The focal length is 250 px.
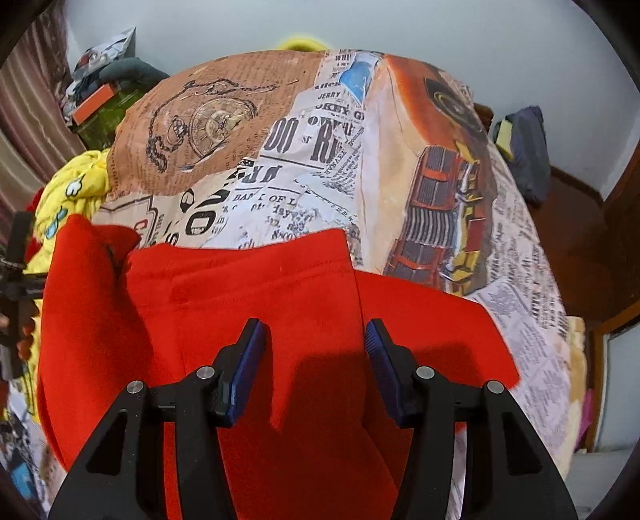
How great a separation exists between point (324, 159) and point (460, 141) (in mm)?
217

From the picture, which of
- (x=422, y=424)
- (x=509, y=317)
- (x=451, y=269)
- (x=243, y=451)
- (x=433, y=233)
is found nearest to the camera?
(x=422, y=424)

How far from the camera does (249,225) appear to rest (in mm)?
194

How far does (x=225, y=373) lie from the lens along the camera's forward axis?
0.244ft

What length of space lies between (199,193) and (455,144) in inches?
14.64

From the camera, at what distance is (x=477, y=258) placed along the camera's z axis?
20.2 centimetres

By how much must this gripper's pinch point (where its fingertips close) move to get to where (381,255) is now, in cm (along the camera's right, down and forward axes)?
(5.6, -4.4, 7.0)

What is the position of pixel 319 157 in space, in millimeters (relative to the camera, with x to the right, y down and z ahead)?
(8, -123, 265)

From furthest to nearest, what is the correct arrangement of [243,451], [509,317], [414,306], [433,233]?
[433,233] > [509,317] > [414,306] > [243,451]

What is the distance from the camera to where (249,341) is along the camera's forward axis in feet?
0.310

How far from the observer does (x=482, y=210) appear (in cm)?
23.4

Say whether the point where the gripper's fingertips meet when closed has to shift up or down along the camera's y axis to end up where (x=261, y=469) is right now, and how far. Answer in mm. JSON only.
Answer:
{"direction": "down", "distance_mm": 58}

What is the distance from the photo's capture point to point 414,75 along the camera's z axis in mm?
320

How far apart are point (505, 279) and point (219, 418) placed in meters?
0.246

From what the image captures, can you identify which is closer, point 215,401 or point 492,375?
point 215,401

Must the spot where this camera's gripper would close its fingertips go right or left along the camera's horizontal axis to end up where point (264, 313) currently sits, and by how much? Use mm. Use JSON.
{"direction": "left", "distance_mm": 26}

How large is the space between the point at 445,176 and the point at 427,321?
0.731ft

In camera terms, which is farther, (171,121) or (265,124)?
(171,121)

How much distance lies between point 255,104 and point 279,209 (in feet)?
0.967

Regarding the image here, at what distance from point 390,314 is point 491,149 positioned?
1.243 feet

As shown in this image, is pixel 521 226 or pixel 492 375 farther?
pixel 521 226

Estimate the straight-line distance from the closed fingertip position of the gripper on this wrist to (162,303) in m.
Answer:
0.095

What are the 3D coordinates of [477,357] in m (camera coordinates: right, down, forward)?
(0.088, 0.050, 0.104)

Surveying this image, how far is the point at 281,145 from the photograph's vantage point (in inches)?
10.42

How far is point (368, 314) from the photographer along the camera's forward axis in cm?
12.1

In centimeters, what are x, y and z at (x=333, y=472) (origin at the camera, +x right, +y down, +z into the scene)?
(1.0, 9.5, 8.3)

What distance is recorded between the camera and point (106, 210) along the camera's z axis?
14.39 inches
